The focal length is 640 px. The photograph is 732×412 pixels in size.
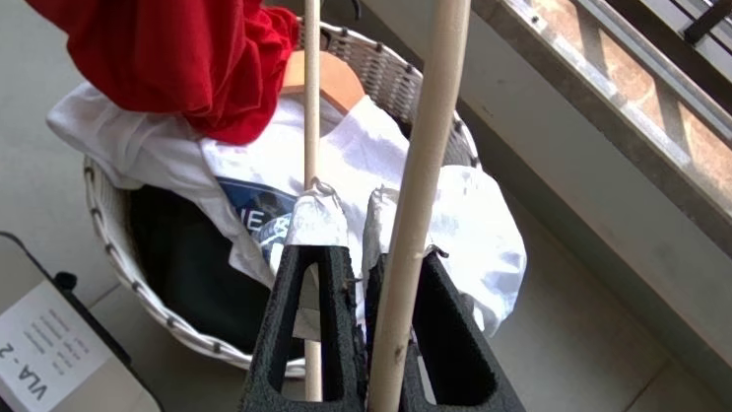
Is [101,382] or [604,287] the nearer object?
[101,382]

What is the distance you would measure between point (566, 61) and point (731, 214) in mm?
242

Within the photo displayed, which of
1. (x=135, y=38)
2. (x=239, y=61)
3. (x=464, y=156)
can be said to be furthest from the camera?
(x=464, y=156)

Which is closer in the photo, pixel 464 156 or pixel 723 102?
pixel 464 156

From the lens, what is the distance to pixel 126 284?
506 millimetres

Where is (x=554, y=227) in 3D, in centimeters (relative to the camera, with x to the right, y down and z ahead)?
(27.3, 3.1, 97.8)

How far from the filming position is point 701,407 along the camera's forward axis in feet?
3.061

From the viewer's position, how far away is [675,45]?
745mm

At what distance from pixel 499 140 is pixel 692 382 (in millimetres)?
436

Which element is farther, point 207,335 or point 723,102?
point 723,102

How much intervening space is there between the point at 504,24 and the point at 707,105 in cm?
24.3

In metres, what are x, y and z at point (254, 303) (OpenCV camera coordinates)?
(-0.097, 0.083, 0.546)

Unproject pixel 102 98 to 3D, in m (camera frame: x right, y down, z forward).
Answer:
(-0.234, -0.096, 0.552)

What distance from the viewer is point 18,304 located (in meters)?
0.556

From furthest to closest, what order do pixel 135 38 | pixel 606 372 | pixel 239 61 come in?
pixel 606 372 → pixel 239 61 → pixel 135 38

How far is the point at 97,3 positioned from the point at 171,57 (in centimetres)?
5.8

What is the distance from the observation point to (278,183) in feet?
1.795

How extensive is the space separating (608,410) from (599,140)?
1.239ft

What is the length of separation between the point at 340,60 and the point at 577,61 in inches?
11.76

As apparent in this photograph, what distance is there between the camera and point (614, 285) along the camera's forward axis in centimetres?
95.4

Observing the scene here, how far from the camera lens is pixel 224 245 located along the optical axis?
553mm

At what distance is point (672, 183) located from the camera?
2.477 ft

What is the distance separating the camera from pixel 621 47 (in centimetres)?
78.3
